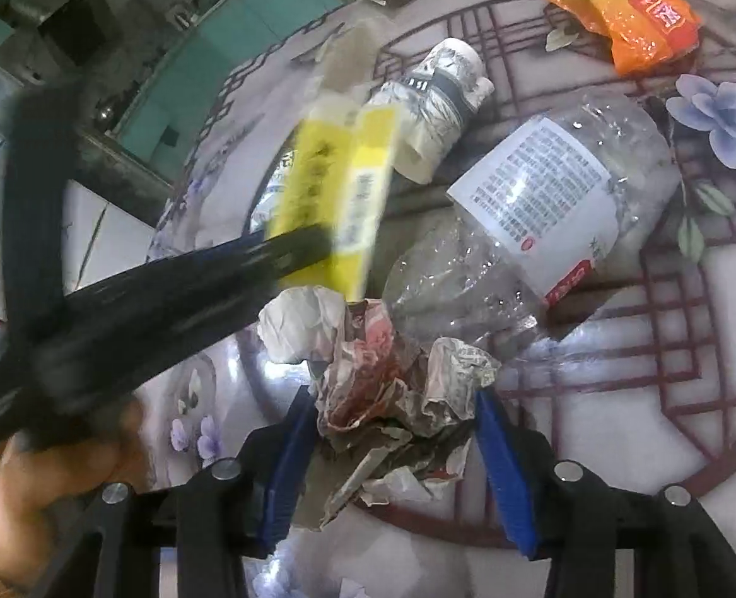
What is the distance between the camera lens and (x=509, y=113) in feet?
0.71

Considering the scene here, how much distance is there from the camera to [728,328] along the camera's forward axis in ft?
0.36

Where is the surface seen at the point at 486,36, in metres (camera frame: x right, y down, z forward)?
(0.096, -0.224, 0.262)

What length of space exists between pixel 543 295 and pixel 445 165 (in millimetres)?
124

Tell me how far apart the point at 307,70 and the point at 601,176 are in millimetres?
410

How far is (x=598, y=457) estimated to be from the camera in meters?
0.13

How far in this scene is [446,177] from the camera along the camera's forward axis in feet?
0.74

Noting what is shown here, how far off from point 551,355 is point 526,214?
0.07m

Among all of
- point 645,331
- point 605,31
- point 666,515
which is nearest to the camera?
point 666,515

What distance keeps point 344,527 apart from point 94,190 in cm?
196.1

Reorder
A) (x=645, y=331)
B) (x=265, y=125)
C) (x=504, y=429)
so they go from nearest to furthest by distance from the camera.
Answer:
(x=504, y=429) < (x=645, y=331) < (x=265, y=125)

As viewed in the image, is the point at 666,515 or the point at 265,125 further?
the point at 265,125

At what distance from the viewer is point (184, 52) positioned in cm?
196.2

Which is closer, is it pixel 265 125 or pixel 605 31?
pixel 605 31

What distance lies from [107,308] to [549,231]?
14.7 centimetres

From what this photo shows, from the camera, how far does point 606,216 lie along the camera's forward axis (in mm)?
123

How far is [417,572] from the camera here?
148 millimetres

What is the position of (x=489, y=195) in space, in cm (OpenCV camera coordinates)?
(4.5, -3.9, 13.7)

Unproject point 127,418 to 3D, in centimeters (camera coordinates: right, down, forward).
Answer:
(-9.7, 4.7, 12.7)

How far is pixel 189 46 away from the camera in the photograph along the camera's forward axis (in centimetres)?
199.4

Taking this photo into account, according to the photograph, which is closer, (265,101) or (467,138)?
(467,138)

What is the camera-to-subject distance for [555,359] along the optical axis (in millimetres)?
153

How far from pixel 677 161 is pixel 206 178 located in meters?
0.47
